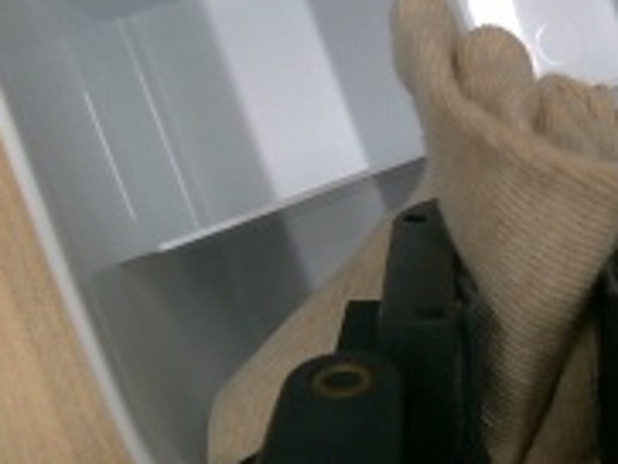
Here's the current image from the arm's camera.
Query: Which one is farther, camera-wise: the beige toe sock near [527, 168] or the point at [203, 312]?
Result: Looks like the point at [203, 312].
